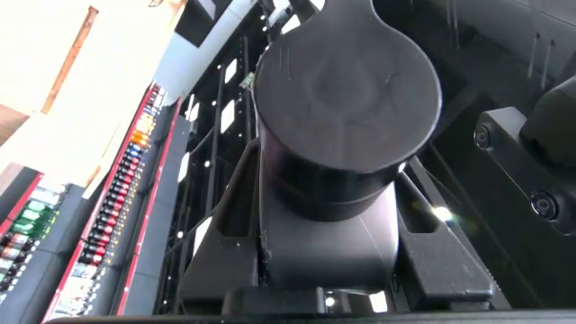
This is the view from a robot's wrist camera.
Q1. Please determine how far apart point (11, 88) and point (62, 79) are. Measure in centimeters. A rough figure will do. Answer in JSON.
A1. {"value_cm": 12}

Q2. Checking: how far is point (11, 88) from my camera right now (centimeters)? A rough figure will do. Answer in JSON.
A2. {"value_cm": 66}

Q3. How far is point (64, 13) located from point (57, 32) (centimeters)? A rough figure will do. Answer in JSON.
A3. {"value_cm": 5}

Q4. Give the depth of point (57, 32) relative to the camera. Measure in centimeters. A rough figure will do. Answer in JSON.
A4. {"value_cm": 60}

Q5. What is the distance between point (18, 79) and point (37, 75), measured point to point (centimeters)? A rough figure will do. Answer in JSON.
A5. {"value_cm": 4}

